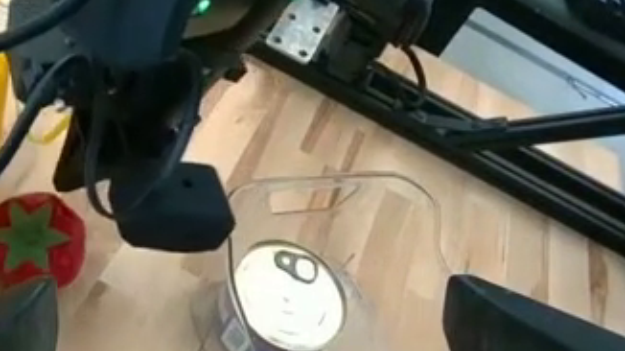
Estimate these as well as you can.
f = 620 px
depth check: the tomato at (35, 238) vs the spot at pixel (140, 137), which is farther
The tomato at (35, 238) sits farther back.
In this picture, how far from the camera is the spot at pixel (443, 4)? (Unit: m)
0.960 metres.
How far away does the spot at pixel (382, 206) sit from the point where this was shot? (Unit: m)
That's 0.595 metres.
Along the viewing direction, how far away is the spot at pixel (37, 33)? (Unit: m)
The camera is 0.221 metres from the spot at pixel (37, 33).
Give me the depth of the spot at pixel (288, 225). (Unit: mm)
530 millimetres, roughly.
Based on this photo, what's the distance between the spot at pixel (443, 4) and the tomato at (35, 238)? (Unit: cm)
Close to 75.5 centimetres.
